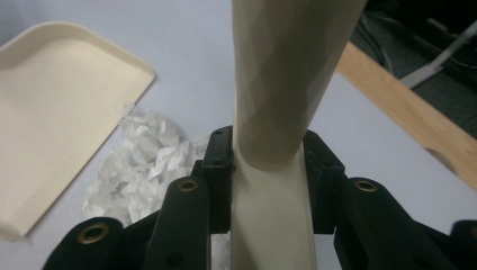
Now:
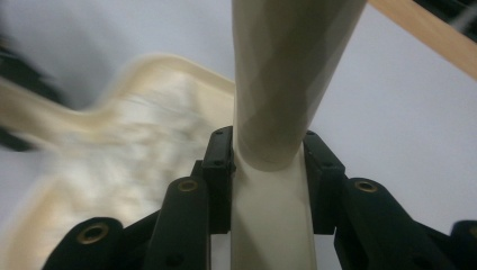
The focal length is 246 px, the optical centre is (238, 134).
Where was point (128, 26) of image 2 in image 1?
[64, 24]
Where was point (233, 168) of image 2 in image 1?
on the gripper
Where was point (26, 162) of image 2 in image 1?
out of view
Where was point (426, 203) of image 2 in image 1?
hidden
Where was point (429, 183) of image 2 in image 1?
hidden
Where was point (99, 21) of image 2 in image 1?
[40, 18]
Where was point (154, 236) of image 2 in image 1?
on the gripper
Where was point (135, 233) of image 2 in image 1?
on the gripper
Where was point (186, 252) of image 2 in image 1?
on the gripper
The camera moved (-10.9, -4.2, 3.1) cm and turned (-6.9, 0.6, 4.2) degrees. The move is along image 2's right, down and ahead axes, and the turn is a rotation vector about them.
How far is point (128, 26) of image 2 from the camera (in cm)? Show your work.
Match in image 1: (64, 24)
Lens distortion: small
With the camera's turn undone = (64, 24) rotated by (6.9, -0.6, -4.2) degrees = (40, 0)
Disparity in x = 40 - 128 = -88 px
Pixels from centre = 40 - 238 = -198 px
Depth = (focal length × move right - pixels from centre × move ahead) / disparity = (246 × (-10.9) - (-198) × 3.1) / (-88) = (-2681.4 - (-613.8)) / (-88) = -2067.6 / (-88) = 23.5 cm
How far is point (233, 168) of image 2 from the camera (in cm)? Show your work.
Match in image 1: it moves with the camera, so can't triangulate
Depth ≈ 8.6 cm
